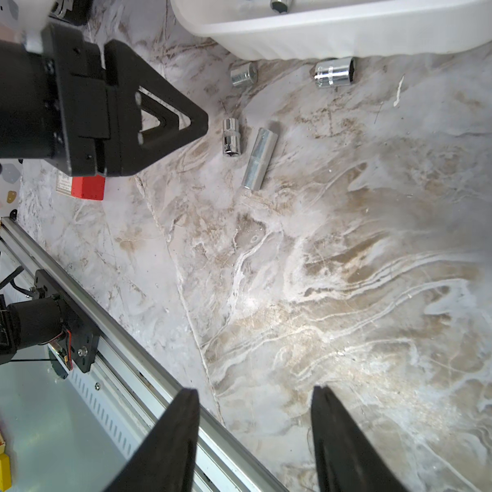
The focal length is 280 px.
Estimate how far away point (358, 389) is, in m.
0.208
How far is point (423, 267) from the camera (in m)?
0.184
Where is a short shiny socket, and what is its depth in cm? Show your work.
Pixel: (334, 72)
Endpoints: (314, 75), (354, 70)
Span in the image = sqrt((354 - 314)^2 + (75 - 70)^2) = 40 px
Actual span: about 2.8 cm
Depth = focal length * actual span / span in the image = 280 * 2.8 / 40 = 19.6 cm
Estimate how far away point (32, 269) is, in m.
0.516
